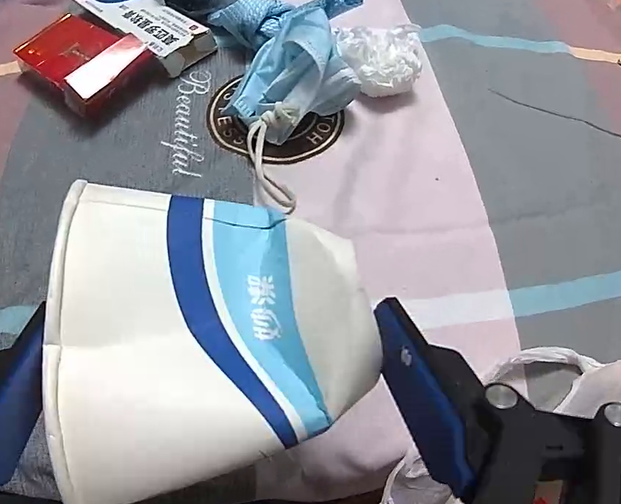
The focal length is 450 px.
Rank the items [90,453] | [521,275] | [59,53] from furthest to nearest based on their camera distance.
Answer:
1. [59,53]
2. [521,275]
3. [90,453]

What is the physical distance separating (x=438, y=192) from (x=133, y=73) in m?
0.200

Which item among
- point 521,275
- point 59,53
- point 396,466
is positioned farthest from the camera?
point 59,53

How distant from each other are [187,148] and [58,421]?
0.663 ft

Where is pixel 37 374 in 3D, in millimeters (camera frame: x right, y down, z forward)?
(-56, 28, 82)

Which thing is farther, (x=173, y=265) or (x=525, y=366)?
(x=525, y=366)

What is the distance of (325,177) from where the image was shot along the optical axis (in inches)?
9.76

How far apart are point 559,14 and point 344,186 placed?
1.060 feet

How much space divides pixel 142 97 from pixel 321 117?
0.117 m

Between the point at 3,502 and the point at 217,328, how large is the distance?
0.160 metres

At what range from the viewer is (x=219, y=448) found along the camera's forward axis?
0.087m

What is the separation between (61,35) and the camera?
0.263 meters

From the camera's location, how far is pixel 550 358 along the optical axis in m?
0.202

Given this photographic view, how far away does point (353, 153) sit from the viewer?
0.841ft

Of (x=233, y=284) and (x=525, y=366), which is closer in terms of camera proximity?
(x=233, y=284)

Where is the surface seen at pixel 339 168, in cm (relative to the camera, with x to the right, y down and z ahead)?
(1.7, -4.6, 25.1)

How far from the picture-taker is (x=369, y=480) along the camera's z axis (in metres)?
0.187

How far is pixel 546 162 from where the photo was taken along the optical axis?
0.876 feet

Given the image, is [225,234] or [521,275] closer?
[225,234]

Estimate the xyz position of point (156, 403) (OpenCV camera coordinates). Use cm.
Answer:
(-2.9, 3.1, 8.4)

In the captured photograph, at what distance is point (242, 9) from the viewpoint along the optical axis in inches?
10.58

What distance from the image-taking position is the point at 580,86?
30.8cm

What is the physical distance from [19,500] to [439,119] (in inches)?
12.48
